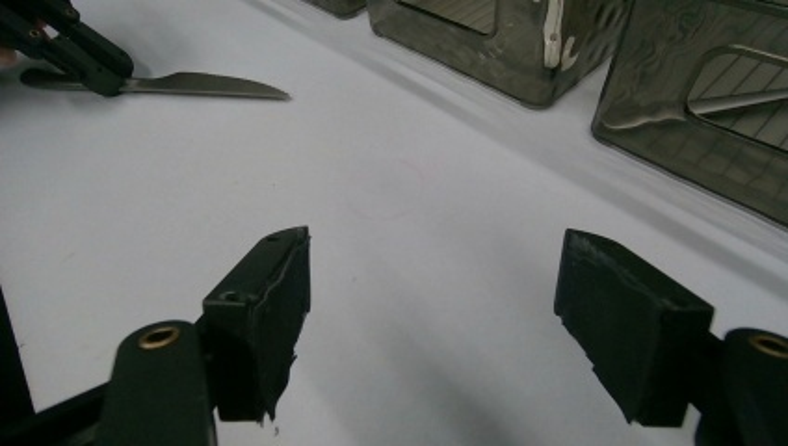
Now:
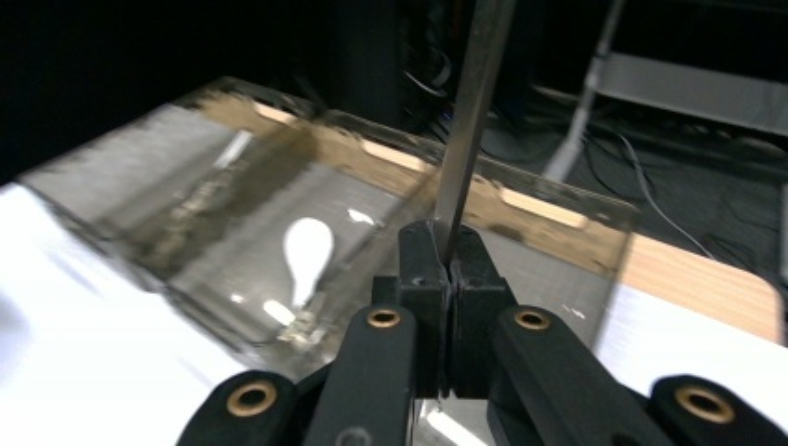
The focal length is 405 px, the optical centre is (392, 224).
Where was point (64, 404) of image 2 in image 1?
[259, 102]
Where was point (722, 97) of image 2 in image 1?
out of view
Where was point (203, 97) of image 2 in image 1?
out of view
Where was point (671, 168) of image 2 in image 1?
out of view
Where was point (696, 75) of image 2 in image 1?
out of view
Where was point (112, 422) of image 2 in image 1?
[315, 120]
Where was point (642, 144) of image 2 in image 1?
out of view
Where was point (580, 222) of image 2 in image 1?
out of view
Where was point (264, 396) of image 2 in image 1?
on the gripper
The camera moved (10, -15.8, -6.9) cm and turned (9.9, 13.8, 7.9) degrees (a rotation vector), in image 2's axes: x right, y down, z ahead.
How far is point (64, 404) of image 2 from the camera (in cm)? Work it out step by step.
Same point in image 1: (259, 102)
Lens distortion: small
Corrected for the turn = (259, 102) rotated by (-9.9, -13.8, -7.9) degrees = (134, 193)
Disparity in y = 193 - 404 = -211 px
Pixels from centre = 193 - 224 = -31 px
Depth = (focal length * move down - pixels from centre * move ahead) / disparity = (405 * (-15.8) - (-31) * (-6.9)) / (-211) = (-6399 - 213.9) / (-211) = -6612.9 / (-211) = 31.3 cm
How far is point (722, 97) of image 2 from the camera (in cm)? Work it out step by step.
Same point in image 1: out of view, so can't triangulate
Estimated depth ~ 133.1 cm
